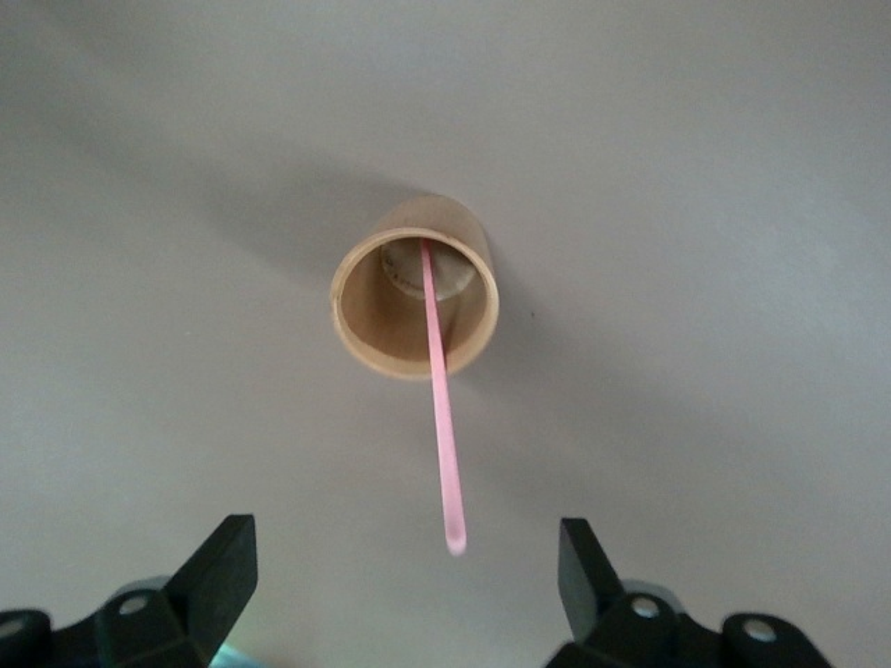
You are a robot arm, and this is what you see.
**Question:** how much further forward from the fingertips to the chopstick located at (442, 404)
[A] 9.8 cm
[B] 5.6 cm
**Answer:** [A]

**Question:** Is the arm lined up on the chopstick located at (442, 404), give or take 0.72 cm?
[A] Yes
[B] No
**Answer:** [B]

